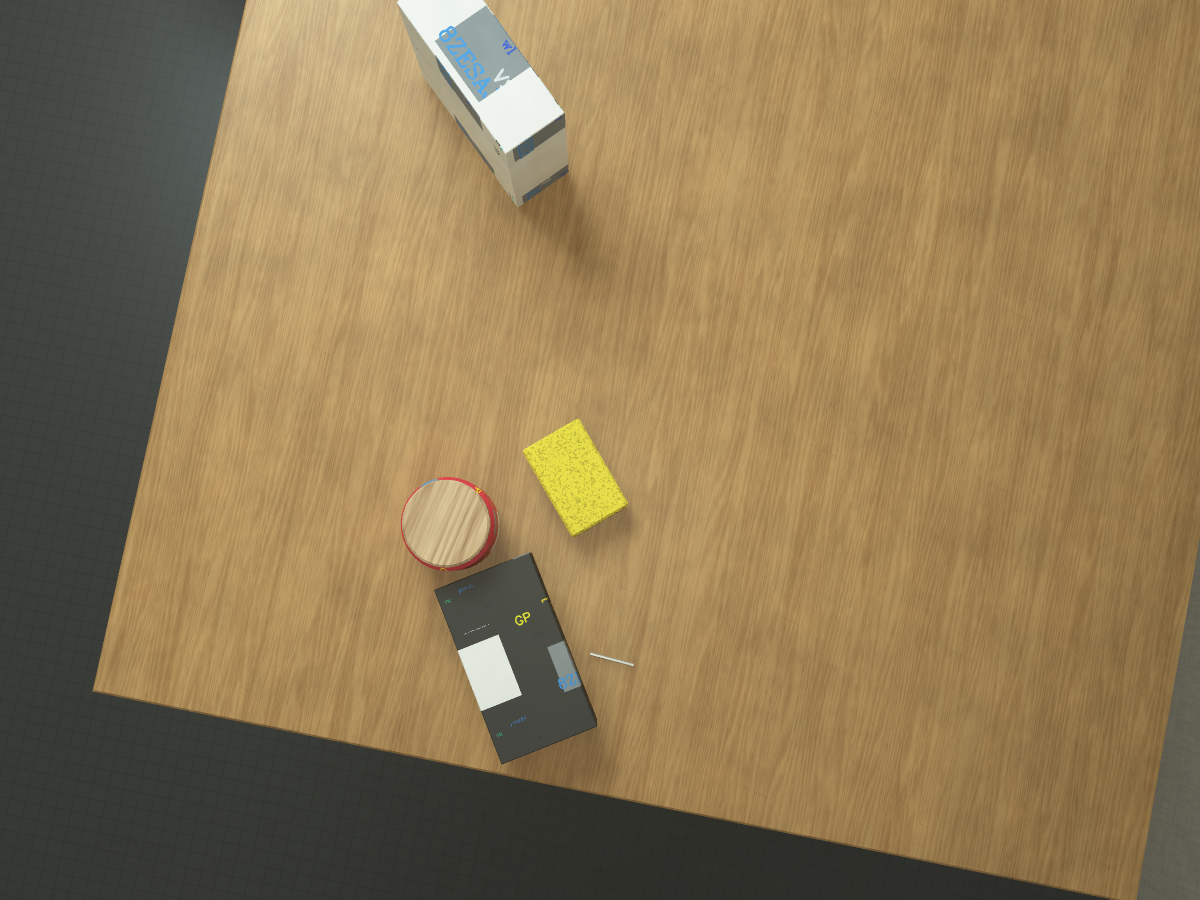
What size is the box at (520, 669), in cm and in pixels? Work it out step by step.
Actual span ≈ 16.5 cm
Opposite edges: (482, 571), (550, 744)
Span in pixels = √((550 − 482)² + (744 − 571)²) = 186 px
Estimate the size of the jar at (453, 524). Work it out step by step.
Actual span ≈ 8.6 cm
Opposite edges: (401, 524), (499, 524)
Span in pixels = 499 − 401 = 98 px
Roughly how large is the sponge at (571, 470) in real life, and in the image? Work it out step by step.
Actual span ≈ 9.3 cm
Opposite edges: (550, 434), (600, 521)
Span in pixels = √((600 − 550)² + (521 − 434)²) = 100 px
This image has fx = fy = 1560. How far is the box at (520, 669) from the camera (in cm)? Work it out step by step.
Depth = focal length × actual span / span in pixels = 1560 × 16.5 / 186 = 138.4 cm
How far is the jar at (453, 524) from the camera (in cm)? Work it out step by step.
Depth = focal length × actual span / span in pixels = 1560 × 8.6 / 98 = 136.9 cm
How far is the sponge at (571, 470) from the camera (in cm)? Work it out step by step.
Depth = focal length × actual span / span in pixels = 1560 × 9.3 / 100 = 145.1 cm
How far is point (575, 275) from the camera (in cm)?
147.4
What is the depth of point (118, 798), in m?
2.29
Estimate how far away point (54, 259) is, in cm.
234.2
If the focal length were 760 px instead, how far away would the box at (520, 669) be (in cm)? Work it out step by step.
Depth = focal length × actual span / span in pixels = 760 × 16.5 / 186 = 67.4 cm
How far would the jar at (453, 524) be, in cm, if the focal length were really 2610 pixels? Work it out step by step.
Depth = focal length × actual span / span in pixels = 2610 × 8.6 / 98 = 229.0 cm
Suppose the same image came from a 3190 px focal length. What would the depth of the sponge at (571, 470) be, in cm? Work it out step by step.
Depth = focal length × actual span / span in pixels = 3190 × 9.3 / 100 = 296.7 cm
